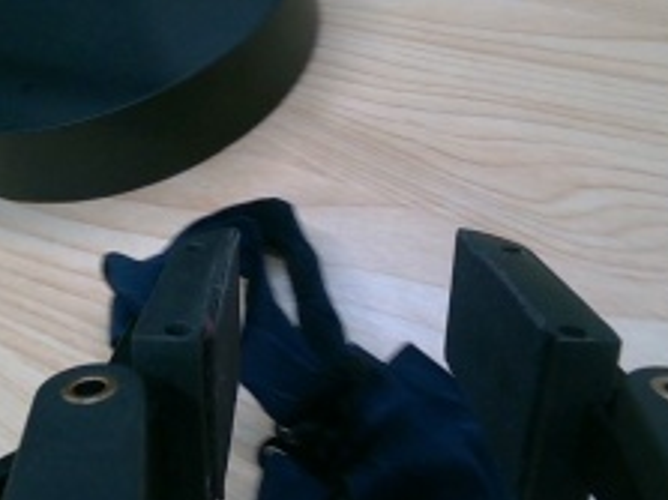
Between pixel (331, 97) and the black oval tray at (109, 151), the object deeper in the scene is pixel (331, 97).
Pixel (325, 480) appears at a camera distance of 4.7 inches.
Looking through the camera, pixel (283, 250) is about 6.5 inches away.
In this photo, of pixel (660, 151) and pixel (474, 387), the more distant one is pixel (660, 151).
